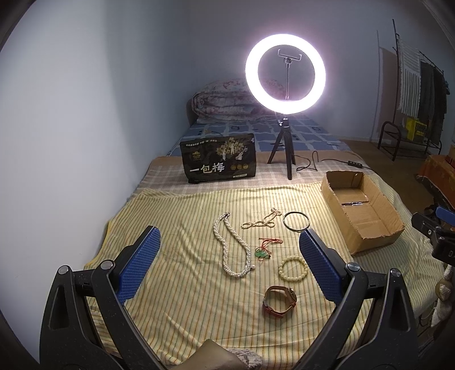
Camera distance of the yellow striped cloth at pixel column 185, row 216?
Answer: About 17.7 inches.
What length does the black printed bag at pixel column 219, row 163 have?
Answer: About 9.4 inches.
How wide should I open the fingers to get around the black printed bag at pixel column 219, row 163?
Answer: About 5.8 inches.
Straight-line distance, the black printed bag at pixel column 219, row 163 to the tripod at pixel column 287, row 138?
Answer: About 9.6 inches.
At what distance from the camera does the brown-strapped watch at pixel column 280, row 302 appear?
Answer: About 9.8 inches.
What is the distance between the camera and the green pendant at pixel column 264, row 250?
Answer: About 13.8 inches.
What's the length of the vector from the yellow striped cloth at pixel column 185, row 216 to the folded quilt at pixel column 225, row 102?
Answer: About 40.0 inches.
